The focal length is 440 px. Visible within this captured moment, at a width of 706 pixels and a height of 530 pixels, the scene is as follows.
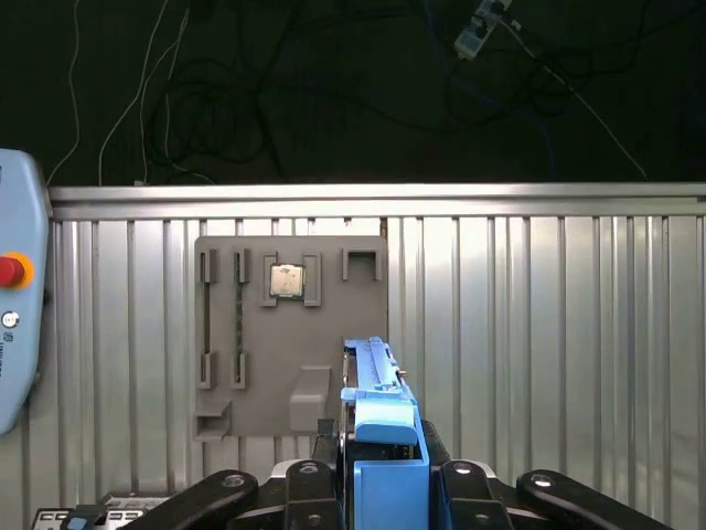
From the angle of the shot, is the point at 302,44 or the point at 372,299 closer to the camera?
the point at 372,299

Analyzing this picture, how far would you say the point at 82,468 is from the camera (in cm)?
47.9

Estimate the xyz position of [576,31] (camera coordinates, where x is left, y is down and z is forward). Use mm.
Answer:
(-682, -731, 1318)

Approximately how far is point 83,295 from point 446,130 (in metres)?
1.12

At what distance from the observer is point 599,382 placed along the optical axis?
48.9 centimetres

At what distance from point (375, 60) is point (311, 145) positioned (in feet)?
1.06

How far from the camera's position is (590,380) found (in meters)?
0.49

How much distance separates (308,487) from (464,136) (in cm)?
135.3

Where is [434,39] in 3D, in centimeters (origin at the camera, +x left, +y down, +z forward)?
(-24.6, -70.2, 131.4)

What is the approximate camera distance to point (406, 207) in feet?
1.59

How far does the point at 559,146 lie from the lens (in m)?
1.33

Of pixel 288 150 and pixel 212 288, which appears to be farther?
pixel 288 150

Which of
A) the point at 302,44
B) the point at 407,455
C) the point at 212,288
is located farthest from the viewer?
the point at 302,44

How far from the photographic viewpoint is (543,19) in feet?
4.31

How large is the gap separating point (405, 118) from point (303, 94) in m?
0.32

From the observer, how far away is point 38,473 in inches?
18.76

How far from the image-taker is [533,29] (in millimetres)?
1316

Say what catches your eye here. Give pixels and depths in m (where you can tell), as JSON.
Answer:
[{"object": "disk", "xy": [377, 387]}, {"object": "grey fixture plate", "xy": [289, 332], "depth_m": 0.472}, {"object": "ribbed table", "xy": [552, 332], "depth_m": 0.488}]
